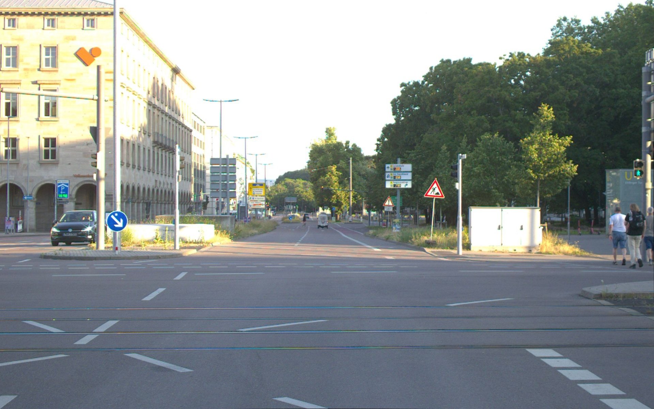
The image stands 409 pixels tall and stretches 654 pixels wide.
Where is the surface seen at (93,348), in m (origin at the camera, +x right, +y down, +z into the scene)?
(-2.30, 1.47, 11.62)

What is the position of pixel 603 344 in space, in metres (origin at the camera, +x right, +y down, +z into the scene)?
(2.85, 1.46, 11.91)

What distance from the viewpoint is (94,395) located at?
886 cm

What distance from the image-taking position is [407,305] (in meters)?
16.8

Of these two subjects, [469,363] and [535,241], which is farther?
[535,241]

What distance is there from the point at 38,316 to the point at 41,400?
6.68 meters

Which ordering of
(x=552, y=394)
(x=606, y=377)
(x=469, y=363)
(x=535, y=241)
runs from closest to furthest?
(x=552, y=394) → (x=606, y=377) → (x=469, y=363) → (x=535, y=241)

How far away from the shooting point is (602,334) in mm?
12903

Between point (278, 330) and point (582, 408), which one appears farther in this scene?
point (278, 330)

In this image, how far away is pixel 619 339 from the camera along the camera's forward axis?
12.5 metres

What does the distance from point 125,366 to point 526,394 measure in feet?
11.8

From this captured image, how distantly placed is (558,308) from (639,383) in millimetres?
7006

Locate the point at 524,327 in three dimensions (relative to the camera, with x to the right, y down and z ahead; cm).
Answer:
(234, 149, 1373)

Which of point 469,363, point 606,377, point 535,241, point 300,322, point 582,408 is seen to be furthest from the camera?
point 535,241

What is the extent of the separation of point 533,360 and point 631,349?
1.19 meters

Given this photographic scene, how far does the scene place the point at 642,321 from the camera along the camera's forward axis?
47.8ft

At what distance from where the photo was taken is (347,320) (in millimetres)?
14583

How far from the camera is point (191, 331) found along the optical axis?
522 inches

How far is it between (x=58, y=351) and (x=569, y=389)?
500cm

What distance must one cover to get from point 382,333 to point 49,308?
5448 millimetres

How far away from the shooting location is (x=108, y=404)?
843cm

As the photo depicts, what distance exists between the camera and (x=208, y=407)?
27.7 ft

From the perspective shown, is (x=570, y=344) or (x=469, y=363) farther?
(x=570, y=344)
